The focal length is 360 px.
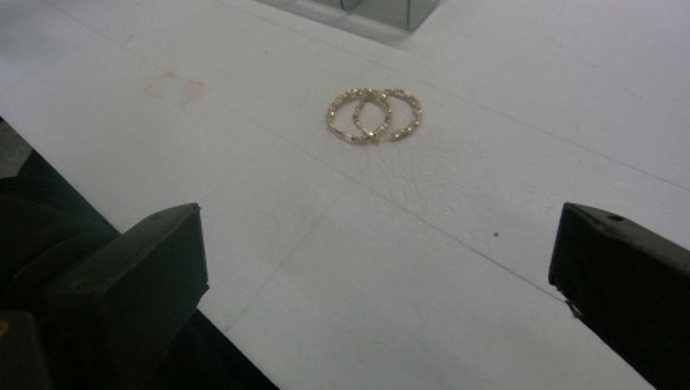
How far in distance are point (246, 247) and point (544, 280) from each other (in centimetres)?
15.7

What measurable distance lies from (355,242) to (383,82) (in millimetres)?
124

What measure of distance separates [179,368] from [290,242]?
0.260 ft

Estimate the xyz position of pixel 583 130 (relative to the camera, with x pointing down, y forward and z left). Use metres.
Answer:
(-0.039, 0.213, -0.145)

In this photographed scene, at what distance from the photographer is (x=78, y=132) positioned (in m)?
0.266

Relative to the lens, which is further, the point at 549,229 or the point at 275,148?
the point at 275,148

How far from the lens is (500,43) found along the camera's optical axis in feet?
0.855

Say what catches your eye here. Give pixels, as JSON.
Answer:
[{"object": "overlapping gold rings", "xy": [375, 114]}]

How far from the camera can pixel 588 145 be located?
208 millimetres

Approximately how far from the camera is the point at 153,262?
69 mm

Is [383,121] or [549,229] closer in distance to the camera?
[549,229]

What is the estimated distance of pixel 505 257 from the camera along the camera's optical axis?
0.180 m

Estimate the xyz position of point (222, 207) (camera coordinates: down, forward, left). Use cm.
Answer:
(0.8, 21.7, 7.5)

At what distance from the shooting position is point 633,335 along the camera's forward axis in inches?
2.80

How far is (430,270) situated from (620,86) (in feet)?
0.588

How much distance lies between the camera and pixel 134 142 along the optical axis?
0.254 m

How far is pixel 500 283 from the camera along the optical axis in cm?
17.4

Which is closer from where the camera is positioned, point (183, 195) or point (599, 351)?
point (599, 351)
